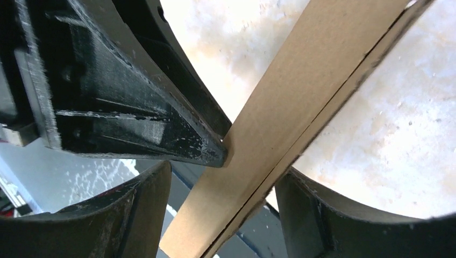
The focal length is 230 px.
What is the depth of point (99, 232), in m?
0.063
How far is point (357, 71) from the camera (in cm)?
8.5
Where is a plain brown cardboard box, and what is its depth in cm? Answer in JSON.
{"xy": [320, 63], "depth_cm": 9.0}
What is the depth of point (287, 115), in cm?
10.1
